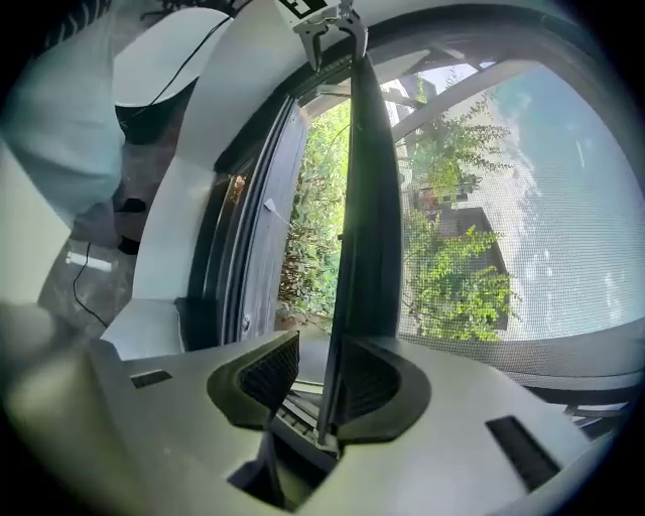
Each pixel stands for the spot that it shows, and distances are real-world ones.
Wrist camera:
Tell me the distance between point column 202, row 325 and point column 327, row 230. Answer in a sentence.

That's roughly 57.3 cm.

Tell me the distance between point column 209, row 175 and point column 251, row 122. Answer in a sentence.

That's roughly 47.6 cm.

Tell me the distance between point column 335, row 136 and point column 282, row 251. Answer in a sentence.

That's roughly 66.7 cm.

What's the distance from my viewpoint to point column 202, row 325? Tell me briefly.

Around 41.5 cm.

Distance of point column 327, row 230 from the lens? Tell me briefly.

60.3 cm from the camera.

